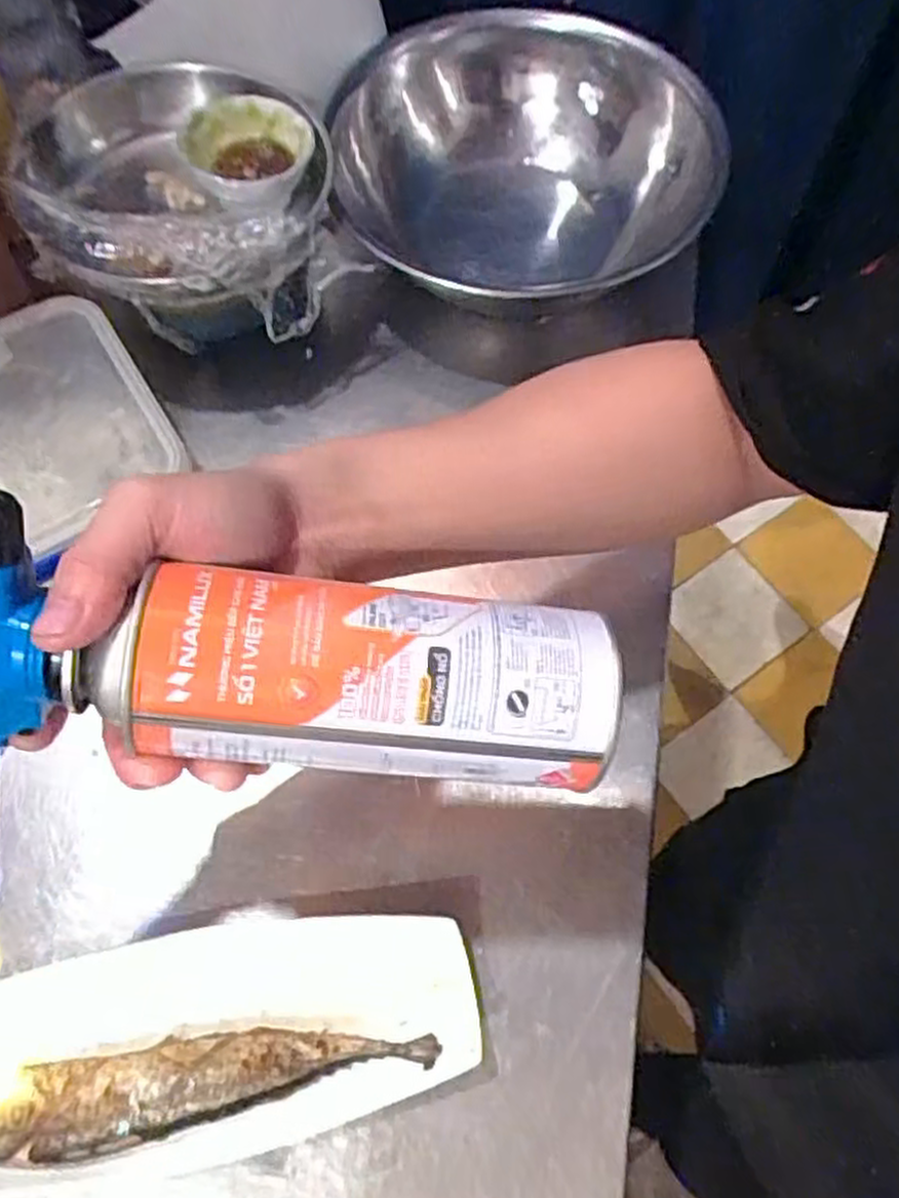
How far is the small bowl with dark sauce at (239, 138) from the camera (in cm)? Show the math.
Edges: (179, 138), (314, 138)
Physical span ≈ 8.6 cm
Apparent span = 314 - 179 = 135 px
Focal length ≈ 800 px
Depth = focal length × physical span / apparent span = 800 × 8.6 / 135 = 51.0 cm
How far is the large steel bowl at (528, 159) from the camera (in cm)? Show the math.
Edges: (333, 159), (730, 159)
Physical span ≈ 28.7 cm
Apparent span = 730 - 333 = 397 px
Depth = focal length × physical span / apparent span = 800 × 28.7 / 397 = 57.8 cm
